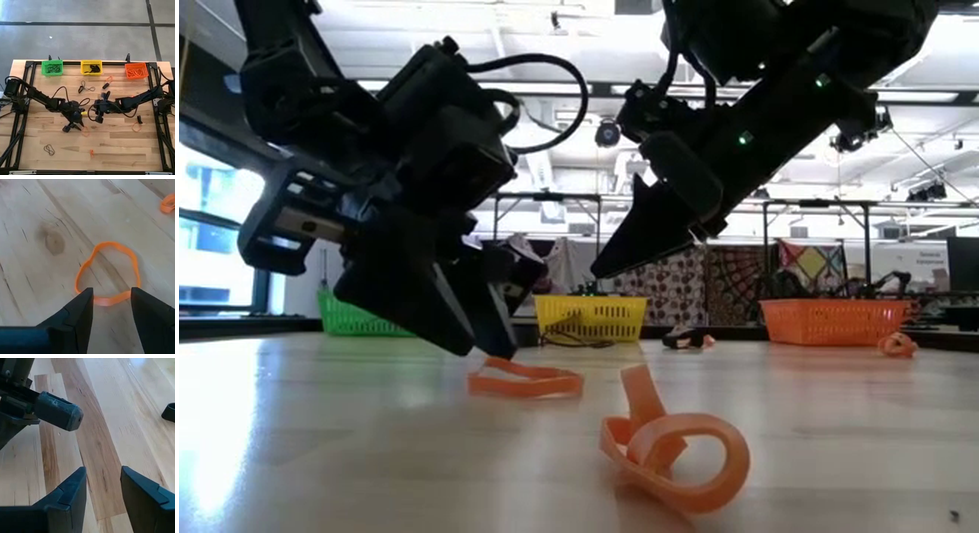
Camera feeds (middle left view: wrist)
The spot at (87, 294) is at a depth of 0.092 metres.
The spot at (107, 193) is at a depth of 0.195 metres.
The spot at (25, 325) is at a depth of 0.108 metres.
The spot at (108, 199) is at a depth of 0.188 metres.
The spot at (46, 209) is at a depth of 0.170 metres.
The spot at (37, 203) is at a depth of 0.173 metres.
